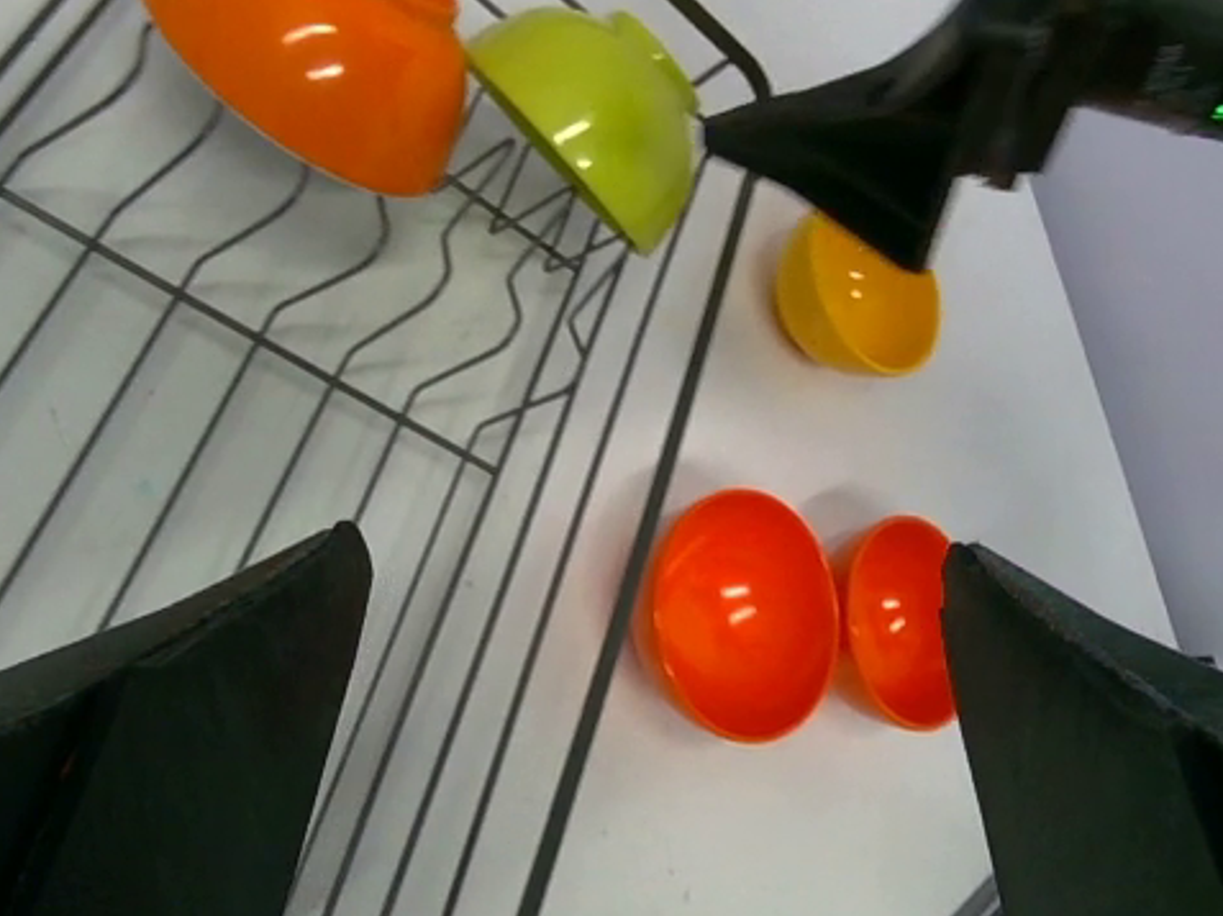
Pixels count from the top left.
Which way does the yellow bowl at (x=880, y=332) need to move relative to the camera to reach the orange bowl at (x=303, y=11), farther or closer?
closer
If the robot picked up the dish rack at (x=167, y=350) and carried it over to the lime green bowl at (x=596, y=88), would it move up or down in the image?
up
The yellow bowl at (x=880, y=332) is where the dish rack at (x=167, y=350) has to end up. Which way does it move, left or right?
right
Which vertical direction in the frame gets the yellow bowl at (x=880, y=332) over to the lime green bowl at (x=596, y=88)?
up
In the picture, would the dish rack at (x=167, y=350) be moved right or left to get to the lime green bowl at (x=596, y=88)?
right
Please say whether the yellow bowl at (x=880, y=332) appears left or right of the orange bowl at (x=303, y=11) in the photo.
right
